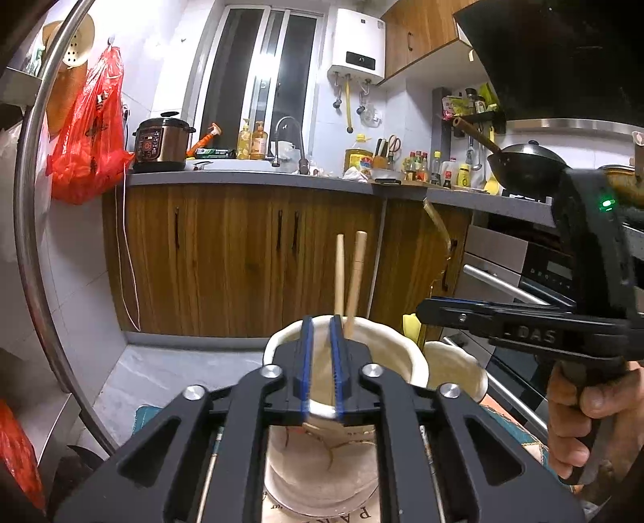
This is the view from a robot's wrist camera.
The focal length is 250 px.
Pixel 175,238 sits 84 cm from the camera.
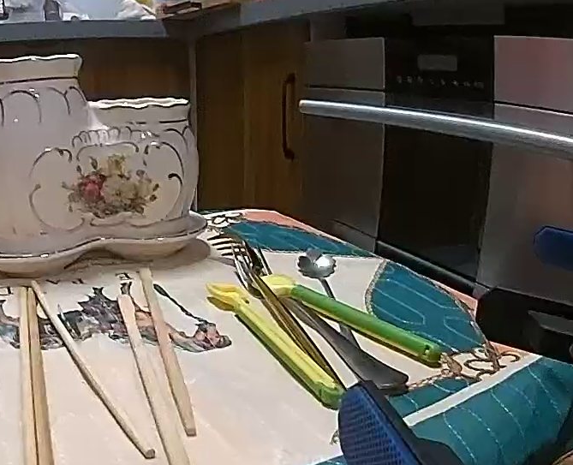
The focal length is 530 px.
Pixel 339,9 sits 75 cm from the camera.
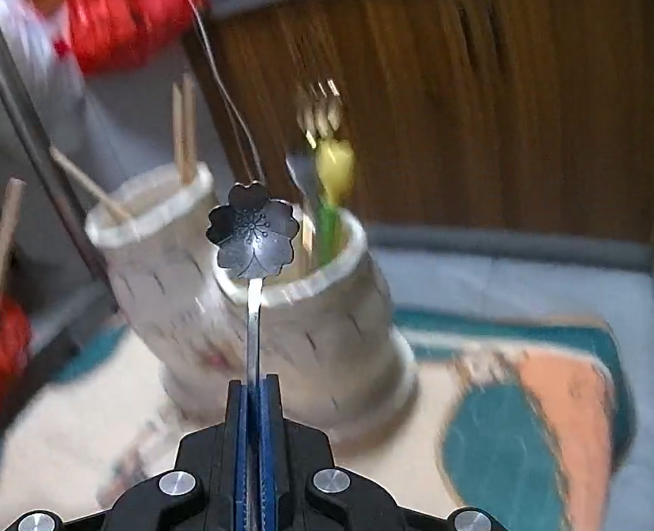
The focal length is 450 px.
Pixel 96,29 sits 82 cm from the camera.
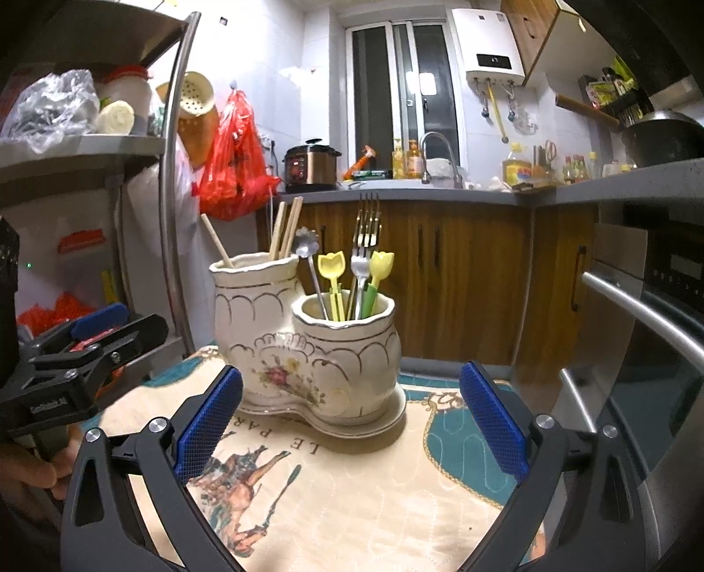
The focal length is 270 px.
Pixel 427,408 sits 25 cm from the camera.
